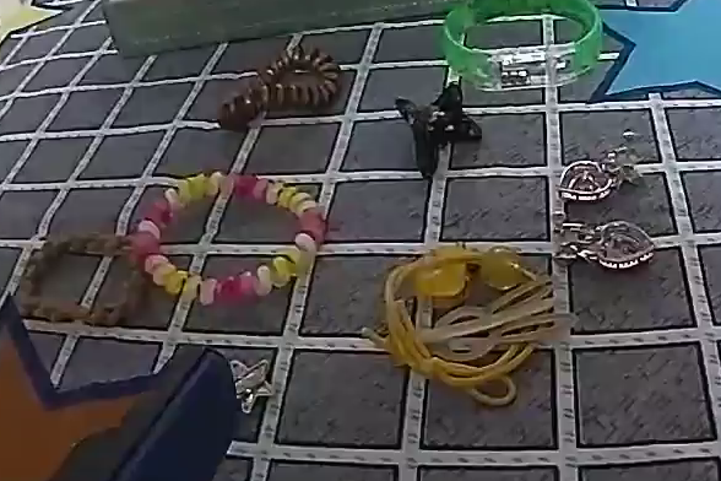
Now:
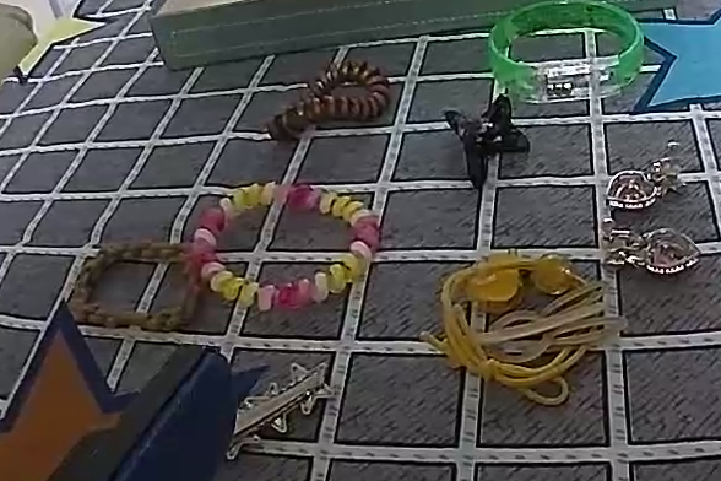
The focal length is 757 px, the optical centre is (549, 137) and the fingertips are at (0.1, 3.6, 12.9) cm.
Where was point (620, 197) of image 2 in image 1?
[573, 188]
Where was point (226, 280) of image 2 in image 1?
[169, 273]
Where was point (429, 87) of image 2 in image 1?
[382, 75]
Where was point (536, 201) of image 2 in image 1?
[486, 192]
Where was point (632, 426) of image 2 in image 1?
[581, 428]
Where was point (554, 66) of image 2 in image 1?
[510, 54]
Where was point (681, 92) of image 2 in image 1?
[640, 81]
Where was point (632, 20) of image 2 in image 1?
[591, 6]
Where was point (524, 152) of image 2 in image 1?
[476, 142]
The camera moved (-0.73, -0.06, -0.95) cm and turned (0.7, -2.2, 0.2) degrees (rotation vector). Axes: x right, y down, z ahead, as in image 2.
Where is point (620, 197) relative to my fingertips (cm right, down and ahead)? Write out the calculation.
Match in image 1: (573, 188)
Lens distortion: small
Corrected for the turn = (573, 188) rotated by (-0.7, 2.2, -0.2) degrees = (602, 197)
Disparity in x = 602 − 620 = -18 px
Pixels from centre = 602 − 549 = 53 px
Depth = (focal length × move right − pixels from centre × move ahead) ÷ disparity = (757 × (-0.73) − 53 × (-0.95)) ÷ (-18) = (-552.61 − (-50.35)) ÷ (-18) = -502.26 ÷ (-18) = 27.9 cm
Right of the camera = (x − centre x) × depth ÷ focal length = (620 − 549) × 27.9 ÷ 757 = 2.6 cm
Down from the camera = (y − centre y) × depth ÷ focal length = (197 − 137) × 27.9 ÷ 757 = 2.2 cm
Offset = (right, down, depth) − fingertips = (2.6, 2.2, 27.9) − (0.1, 3.6, 12.9) = (2.5, -1.4, 15.0) cm
Would the fingertips close on that exact spot? no
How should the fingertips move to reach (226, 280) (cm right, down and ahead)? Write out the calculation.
Match in image 1: (169, 273)
Lens distortion: too large to triangulate
Estimated depth ≈ 24.6 cm
Right of the camera ≈ -11.4 cm
Down from the camera ≈ 5.0 cm
Offset = (right, down, depth) − fingertips = (-11.4, 5.0, 24.6) − (0.1, 3.6, 12.9) = (-11.5, 1.4, 11.7) cm
Would the fingertips close on that exact spot? no
